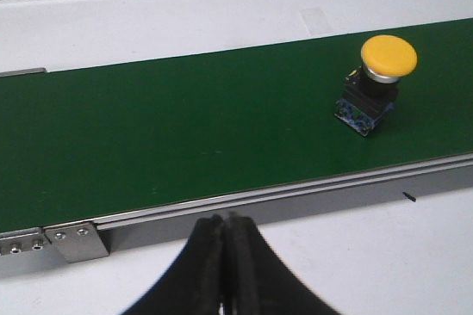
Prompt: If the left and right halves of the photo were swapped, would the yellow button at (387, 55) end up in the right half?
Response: No.

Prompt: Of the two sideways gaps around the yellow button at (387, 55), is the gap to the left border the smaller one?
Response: No.

